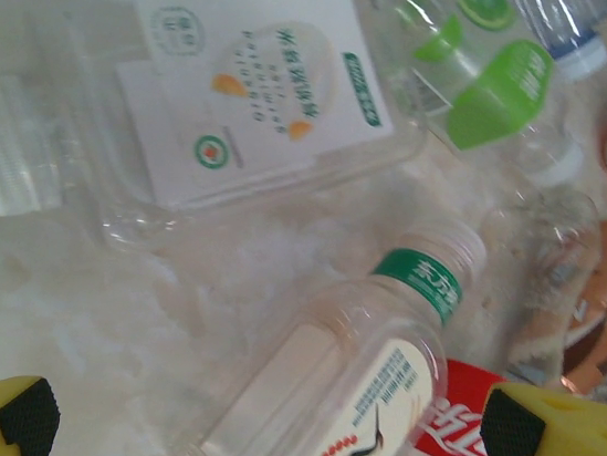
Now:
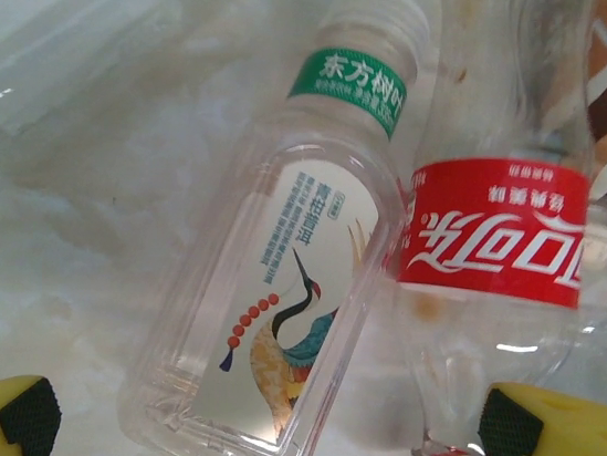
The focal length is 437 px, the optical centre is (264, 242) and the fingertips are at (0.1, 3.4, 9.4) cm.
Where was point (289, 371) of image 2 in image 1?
out of view
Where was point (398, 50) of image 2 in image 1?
[464, 271]
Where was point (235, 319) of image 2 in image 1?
[326, 447]
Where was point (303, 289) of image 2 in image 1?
[373, 438]
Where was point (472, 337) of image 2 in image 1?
out of view
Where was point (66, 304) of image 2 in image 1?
[139, 363]
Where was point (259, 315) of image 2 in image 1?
[341, 449]
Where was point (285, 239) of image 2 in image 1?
[374, 395]
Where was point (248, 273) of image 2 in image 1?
[344, 413]
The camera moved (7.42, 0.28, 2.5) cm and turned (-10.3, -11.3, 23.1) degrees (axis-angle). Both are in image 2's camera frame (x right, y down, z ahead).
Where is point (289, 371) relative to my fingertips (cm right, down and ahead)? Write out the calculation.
In image 1: out of view, so can't triangulate
Estimated depth ≈ 11.8 cm
Right of the camera = (x − centre x) × depth ÷ focal length = (289 − 264) × 11.8 ÷ 437 = 0.7 cm
Down from the camera = (y − centre y) × depth ÷ focal length = (371 − 242) × 11.8 ÷ 437 = 3.5 cm
Offset = (right, down, depth) − fingertips = (0.7, 3.5, 11.8) − (0.1, 3.4, 9.4) = (0.6, 0.1, 2.4) cm
Between the fingers? no
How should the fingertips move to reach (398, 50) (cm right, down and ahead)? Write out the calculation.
In image 1: (464, 271)
Lens distortion: small
Corrected for the turn = (464, 271) rotated by (10.3, 11.3, -23.1) degrees = (562, 81)
Parallax in x = 562 − 398 = 164 px
Pixels from centre = 562 − 264 = 298 px
Depth = (focal length × move right − pixels from centre × move ahead) ÷ parallax = (437 × 7.42 − 298 × 2.5) ÷ 164 = (3242.54 − 745) ÷ 164 = 2497.54 ÷ 164 = 15.2 cm
Right of the camera = (x − centre x) × depth ÷ focal length = (398 − 264) × 15.2 ÷ 437 = 4.7 cm
Down from the camera = (y − centre y) × depth ÷ focal length = (50 − 242) × 15.2 ÷ 437 = -6.7 cm
Offset = (right, down, depth) − fingertips = (4.7, -6.7, 15.2) − (0.1, 3.4, 9.4) = (4.6, -10.1, 5.8) cm
Between the fingers? no
